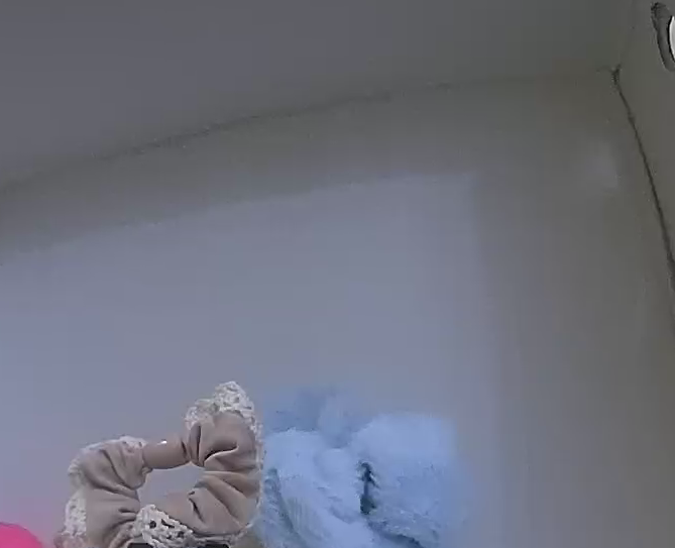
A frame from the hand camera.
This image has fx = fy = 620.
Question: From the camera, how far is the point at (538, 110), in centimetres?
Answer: 22.8

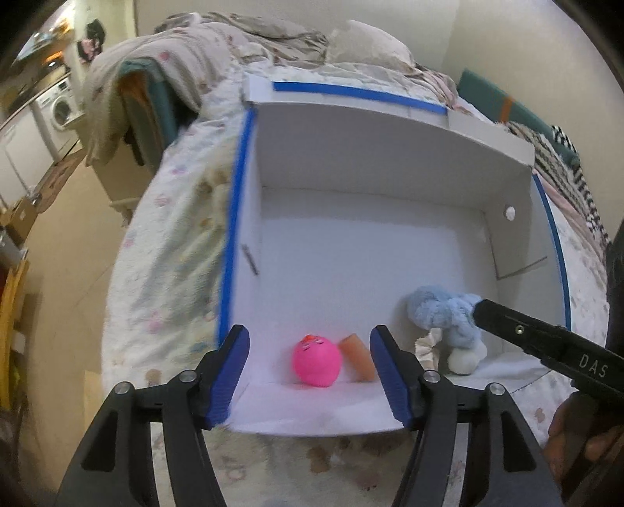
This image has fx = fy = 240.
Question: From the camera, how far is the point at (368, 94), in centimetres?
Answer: 33.7

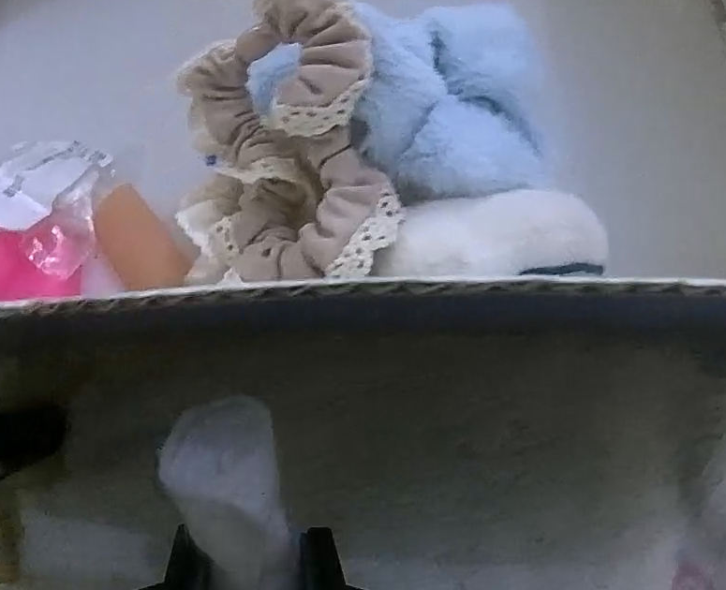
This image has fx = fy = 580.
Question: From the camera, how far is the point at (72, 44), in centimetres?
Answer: 22.0

